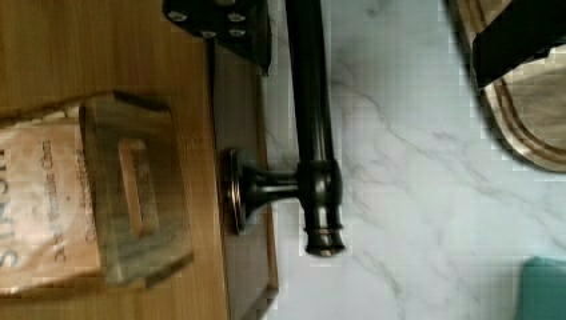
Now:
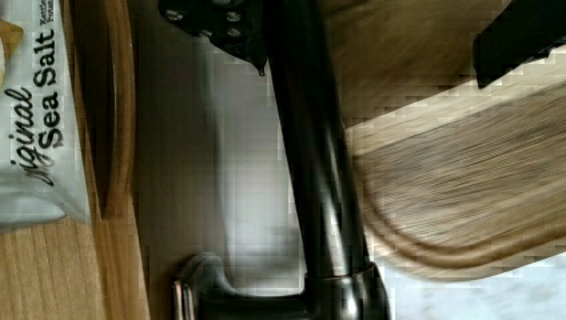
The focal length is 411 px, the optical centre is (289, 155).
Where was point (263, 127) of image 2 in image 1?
[435, 62]
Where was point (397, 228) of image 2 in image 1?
[533, 135]
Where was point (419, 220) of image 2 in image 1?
[551, 131]
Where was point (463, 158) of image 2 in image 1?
out of view
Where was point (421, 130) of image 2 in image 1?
[558, 67]
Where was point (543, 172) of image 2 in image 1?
out of view
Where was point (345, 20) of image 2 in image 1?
out of view
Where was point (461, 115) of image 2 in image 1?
out of view
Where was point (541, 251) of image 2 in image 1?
out of view
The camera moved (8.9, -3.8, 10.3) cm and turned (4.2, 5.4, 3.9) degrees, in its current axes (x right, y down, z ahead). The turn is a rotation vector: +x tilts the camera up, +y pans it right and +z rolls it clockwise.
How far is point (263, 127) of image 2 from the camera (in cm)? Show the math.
Match in image 1: (435, 62)
Lens distortion: small
With the camera's turn undone = (435, 62) rotated by (-4.2, -5.4, -3.9) degrees = (386, 87)
Parallax in x = 386 - 263 = 123 px
Pixels from centre = 386 - 289 = 97 px
Depth = (focal length * move right - pixels from centre * move ahead) / parallax = (411 * 8.9 - 97 * 10.3) / 123 = (3657.9 - 999.1) / 123 = 2658.8 / 123 = 21.6 cm
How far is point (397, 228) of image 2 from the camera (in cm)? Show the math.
Match in image 1: (533, 135)
Lens distortion: small
With the camera's turn undone = (533, 135) rotated by (-4.2, -5.4, -3.9) degrees = (482, 151)
Parallax in x = 482 - 397 = 85 px
Pixels from centre = 482 - 289 = 193 px
Depth = (focal length * move right - pixels from centre * move ahead) / parallax = (411 * 8.9 - 193 * 10.3) / 85 = (3657.9 - 1987.9) / 85 = 1670 / 85 = 19.6 cm
